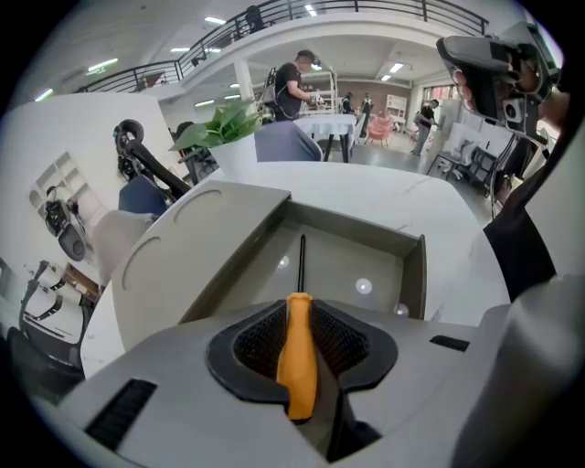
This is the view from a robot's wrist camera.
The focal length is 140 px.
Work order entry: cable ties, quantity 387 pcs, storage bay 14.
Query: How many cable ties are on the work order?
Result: 387 pcs
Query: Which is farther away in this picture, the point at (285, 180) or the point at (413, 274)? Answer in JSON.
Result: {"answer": "point at (285, 180)"}
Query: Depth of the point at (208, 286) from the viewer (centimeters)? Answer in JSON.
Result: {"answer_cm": 9.8}
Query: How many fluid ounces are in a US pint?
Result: There are 16 US fluid ounces in a US pint.
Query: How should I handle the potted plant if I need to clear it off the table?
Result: Lift it upright by the pot rather than the leaves, so nothing tears or spills.
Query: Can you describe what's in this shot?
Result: A gripper holds an orange-handled screwdriver over an open grey box on a white table, with a potted plant, chairs and people in the background.
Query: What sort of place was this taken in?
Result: It's a bright, open indoor workspace with a railed upper level and several people around.
